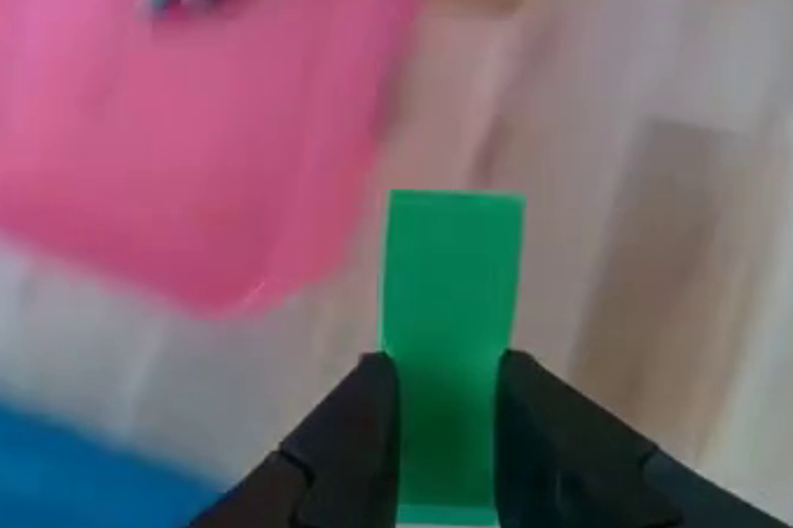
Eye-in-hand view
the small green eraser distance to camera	9.9 cm
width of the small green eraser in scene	1.5 cm
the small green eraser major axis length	4.4 cm
